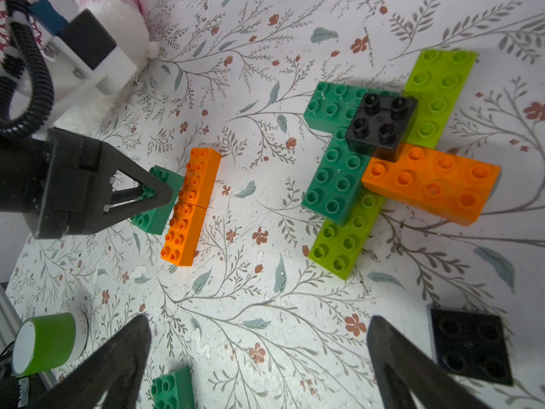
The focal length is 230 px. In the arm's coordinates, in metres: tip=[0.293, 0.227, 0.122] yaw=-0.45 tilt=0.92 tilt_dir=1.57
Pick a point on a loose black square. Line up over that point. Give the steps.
Loose black square: at (470, 347)
Spot straight below the gripper: (327, 309)
Gap right in the picture: about 0.083 m
Gap up in the picture: about -0.013 m
Picture right, in the arm's axes = (cos(yaw), sin(yaw)) = (cos(-0.45), sin(-0.45)) = (0.900, -0.435)
Picture up, in the arm's axes = (-sin(yaw), cos(yaw)) = (0.435, 0.900)
Move = gap right * picture right + gap up * picture up = 0.083 * (0.900, -0.435) + (-0.013) * (0.435, 0.900) = (0.069, -0.048) m
New position = tip + move = (0.293, 0.227) + (0.069, -0.048) = (0.362, 0.179) m
Distance to move = sqrt(0.069^2 + (-0.048)^2) = 0.084 m
Lined up before the move (within 0.02 m)? 0.084 >= 0.02, so no
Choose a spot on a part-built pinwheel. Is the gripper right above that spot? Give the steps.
Part-built pinwheel: at (392, 152)
Spot straight below the gripper: (327, 309)
Gap right in the picture: about 0.061 m
Gap up in the picture: about 0.088 m
Picture right, in the arm's axes = (cos(yaw), sin(yaw)) = (cos(-0.45), sin(-0.45)) = (0.900, -0.435)
Picture up, in the arm's axes = (-sin(yaw), cos(yaw)) = (0.435, 0.900)
Move = gap right * picture right + gap up * picture up = 0.061 * (0.900, -0.435) + 0.088 * (0.435, 0.900) = (0.093, 0.053) m
New position = tip + move = (0.293, 0.227) + (0.093, 0.053) = (0.386, 0.280) m
Distance to move = sqrt(0.093^2 + 0.053^2) = 0.107 m
Lined up (within 0.02 m)? 0.107 >= 0.02, so no
